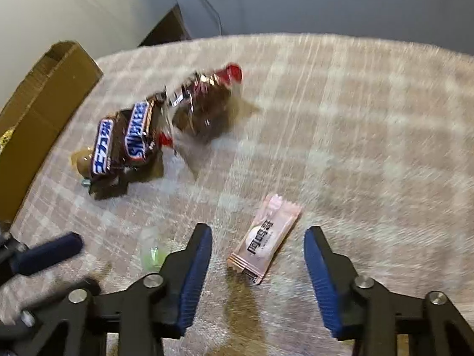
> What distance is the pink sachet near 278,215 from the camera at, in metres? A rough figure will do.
about 0.14 m
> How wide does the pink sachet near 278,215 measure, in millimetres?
about 20 mm
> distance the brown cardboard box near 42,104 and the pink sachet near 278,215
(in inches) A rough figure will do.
about 12 in
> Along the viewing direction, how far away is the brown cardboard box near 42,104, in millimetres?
about 227 mm
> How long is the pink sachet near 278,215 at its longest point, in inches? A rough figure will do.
about 2 in
